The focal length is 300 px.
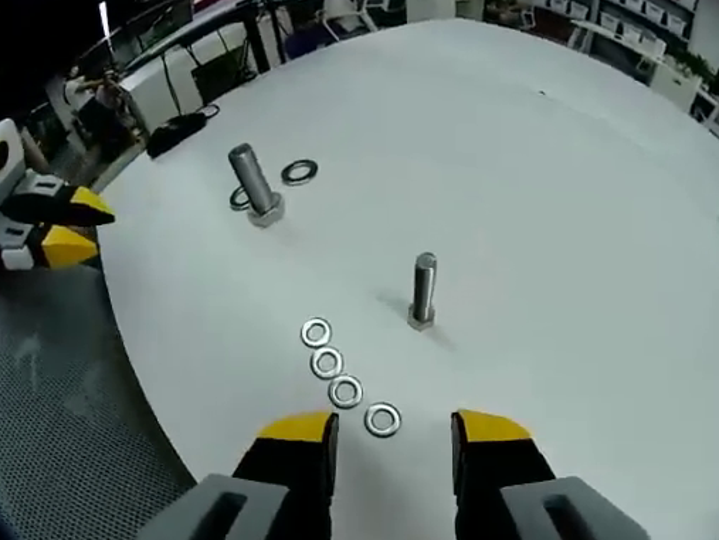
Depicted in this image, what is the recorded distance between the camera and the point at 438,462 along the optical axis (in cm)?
12.9

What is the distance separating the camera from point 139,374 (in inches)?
7.07

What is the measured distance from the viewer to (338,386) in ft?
0.528

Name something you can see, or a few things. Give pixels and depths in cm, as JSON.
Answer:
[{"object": "white table", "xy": [587, 228], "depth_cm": 19.5}, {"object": "stud", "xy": [423, 294], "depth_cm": 14.4}]

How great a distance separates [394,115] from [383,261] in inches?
8.15

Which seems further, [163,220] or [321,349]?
[163,220]

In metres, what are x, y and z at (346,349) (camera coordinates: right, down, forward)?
(-0.008, 0.047, 0.173)

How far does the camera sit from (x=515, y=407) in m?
0.138

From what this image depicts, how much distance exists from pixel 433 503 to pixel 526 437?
0.275 ft

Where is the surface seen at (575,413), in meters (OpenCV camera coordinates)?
(0.125, 0.084, 0.127)

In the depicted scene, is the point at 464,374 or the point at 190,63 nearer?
the point at 464,374

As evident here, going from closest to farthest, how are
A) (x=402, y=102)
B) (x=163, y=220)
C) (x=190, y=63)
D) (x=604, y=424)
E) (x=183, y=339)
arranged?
(x=604, y=424) → (x=183, y=339) → (x=163, y=220) → (x=402, y=102) → (x=190, y=63)

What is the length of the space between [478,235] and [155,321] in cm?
26.5

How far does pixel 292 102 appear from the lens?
1.235 ft

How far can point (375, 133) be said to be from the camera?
0.962 ft

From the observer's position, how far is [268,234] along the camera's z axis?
0.233 meters

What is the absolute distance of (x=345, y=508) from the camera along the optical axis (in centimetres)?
12.2

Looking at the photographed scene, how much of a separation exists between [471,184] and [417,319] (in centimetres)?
13.4
